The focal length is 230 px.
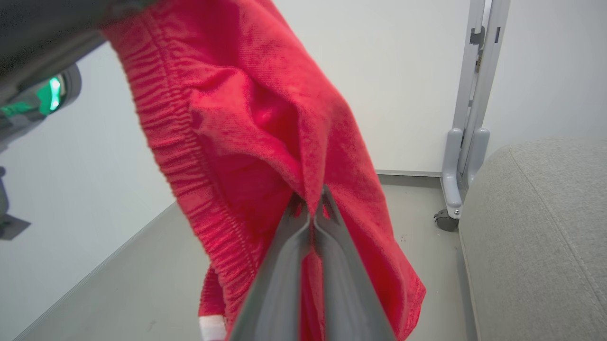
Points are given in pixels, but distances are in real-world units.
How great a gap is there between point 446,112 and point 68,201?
1073 millimetres

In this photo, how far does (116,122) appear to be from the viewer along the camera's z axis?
2.222 ft

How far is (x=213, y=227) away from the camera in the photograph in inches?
3.68

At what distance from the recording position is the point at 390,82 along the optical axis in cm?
67.6

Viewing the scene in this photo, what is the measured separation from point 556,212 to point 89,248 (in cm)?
100.7

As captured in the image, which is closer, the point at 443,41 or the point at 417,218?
the point at 443,41

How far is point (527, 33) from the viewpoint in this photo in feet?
1.69

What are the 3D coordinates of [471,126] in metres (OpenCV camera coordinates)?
(0.487, -0.128, 0.660)

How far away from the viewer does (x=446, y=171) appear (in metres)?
0.74

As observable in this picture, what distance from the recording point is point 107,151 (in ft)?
2.18

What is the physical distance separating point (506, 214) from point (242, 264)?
1.302 ft

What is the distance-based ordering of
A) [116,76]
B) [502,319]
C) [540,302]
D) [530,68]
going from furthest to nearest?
[116,76], [530,68], [502,319], [540,302]

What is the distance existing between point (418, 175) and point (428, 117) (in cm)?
21.1

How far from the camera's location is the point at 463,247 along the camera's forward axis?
472mm

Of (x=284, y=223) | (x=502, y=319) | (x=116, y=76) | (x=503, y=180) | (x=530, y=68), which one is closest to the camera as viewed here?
(x=284, y=223)

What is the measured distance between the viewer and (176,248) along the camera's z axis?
792mm

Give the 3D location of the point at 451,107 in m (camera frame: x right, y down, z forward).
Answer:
(0.426, -0.181, 0.656)

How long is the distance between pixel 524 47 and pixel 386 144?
411mm

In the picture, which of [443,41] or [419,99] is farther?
[419,99]

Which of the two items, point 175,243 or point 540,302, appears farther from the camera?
point 175,243

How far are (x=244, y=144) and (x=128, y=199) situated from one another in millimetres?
838

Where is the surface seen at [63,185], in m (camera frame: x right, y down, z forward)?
(-0.623, 0.041, 0.581)

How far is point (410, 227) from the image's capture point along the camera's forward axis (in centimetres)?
68.7
